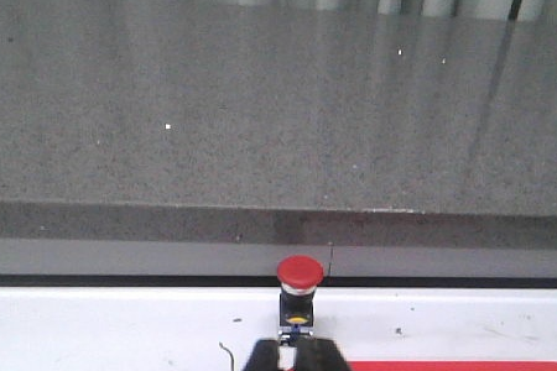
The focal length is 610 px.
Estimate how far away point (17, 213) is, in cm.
51.8
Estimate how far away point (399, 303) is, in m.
0.59
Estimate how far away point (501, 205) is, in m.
0.56
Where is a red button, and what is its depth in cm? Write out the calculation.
Location: (301, 272)
Opposite edges: (277, 272), (323, 272)
Apparent span = 323 - 277 = 46 px
Real span ≈ 3.7 cm
Depth = focal length * real span / apparent span = 610 * 3.7 / 46 = 49.1 cm
